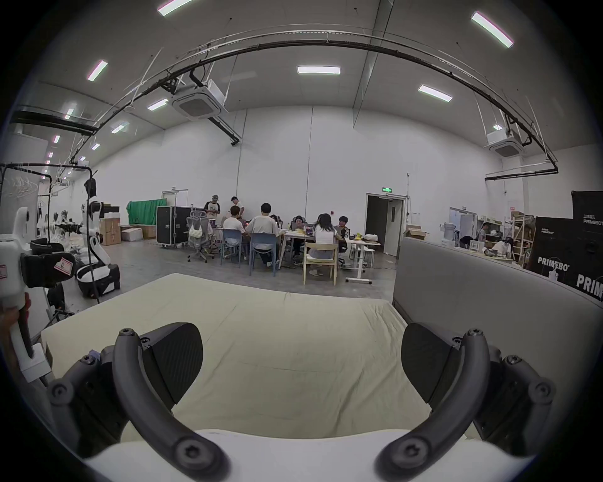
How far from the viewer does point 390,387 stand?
0.469m

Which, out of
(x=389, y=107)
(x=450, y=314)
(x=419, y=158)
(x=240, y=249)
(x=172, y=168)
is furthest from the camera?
(x=172, y=168)

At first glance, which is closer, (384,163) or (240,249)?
(240,249)

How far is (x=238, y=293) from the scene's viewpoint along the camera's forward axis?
126.8 centimetres

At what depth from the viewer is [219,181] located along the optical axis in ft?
20.258

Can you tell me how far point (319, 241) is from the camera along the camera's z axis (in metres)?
2.921

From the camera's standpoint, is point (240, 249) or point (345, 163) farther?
point (345, 163)

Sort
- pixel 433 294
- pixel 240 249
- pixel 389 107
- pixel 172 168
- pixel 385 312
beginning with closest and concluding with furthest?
pixel 433 294, pixel 385 312, pixel 240 249, pixel 389 107, pixel 172 168

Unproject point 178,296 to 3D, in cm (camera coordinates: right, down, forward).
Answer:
(-88.6, 39.4, 106.0)

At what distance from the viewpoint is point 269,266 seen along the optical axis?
12.638 feet

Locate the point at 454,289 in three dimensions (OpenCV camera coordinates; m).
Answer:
(0.649, 0.203, 0.557)

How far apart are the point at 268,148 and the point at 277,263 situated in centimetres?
447.0

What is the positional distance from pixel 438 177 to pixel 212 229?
803.1 centimetres

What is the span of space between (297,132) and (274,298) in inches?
245.50

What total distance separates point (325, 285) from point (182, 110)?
14.907 ft

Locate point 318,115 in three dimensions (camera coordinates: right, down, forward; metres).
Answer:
(0.635, -4.687, 5.570)

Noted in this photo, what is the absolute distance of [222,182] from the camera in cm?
617.0

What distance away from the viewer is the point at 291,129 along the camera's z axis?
5.726 meters

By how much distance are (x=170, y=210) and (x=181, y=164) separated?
3.402 m

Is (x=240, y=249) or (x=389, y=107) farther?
(x=389, y=107)

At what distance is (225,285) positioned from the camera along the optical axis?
1395 millimetres

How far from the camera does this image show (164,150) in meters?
6.160

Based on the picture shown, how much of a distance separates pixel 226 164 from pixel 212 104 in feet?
12.092
